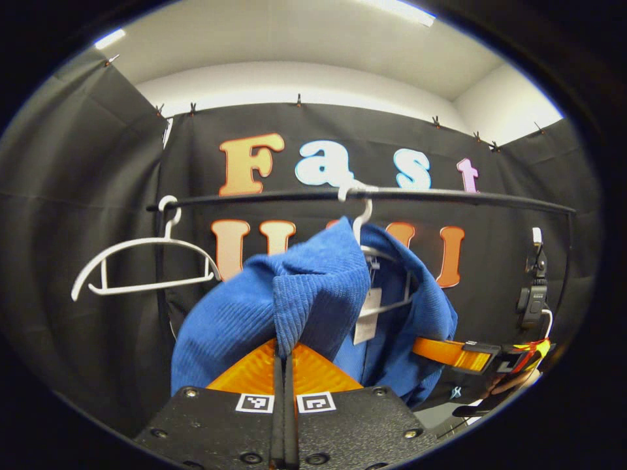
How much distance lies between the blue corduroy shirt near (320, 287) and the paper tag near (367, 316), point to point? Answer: 0.179 metres
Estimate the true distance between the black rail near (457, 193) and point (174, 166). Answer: 0.951 metres
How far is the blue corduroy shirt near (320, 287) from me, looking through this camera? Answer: 0.131 metres
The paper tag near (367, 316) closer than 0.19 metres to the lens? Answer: no
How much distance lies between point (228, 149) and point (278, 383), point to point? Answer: 0.870 metres
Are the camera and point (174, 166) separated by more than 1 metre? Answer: no
